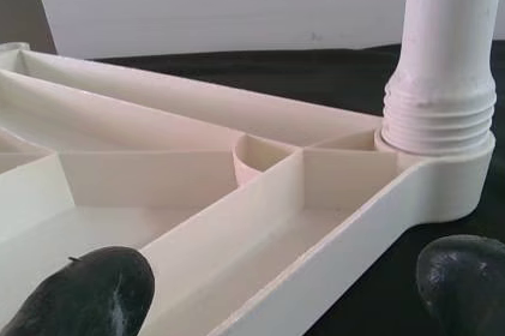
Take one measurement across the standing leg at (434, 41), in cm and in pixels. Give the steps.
Real size ≈ 3.4 cm
Opposite edges: (402, 38), (489, 47)
Size in the image = √((489 - 402)² + (47 - 38)²) = 87 px
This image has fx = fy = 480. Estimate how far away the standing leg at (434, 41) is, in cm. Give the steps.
Depth = focal length × real size / size in the image = 480 × 3.4 / 87 = 18.8 cm
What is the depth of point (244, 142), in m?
0.238
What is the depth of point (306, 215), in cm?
22.4
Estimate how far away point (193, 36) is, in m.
0.546
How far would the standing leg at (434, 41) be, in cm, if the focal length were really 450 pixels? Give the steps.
Depth = focal length × real size / size in the image = 450 × 3.4 / 87 = 17.6 cm
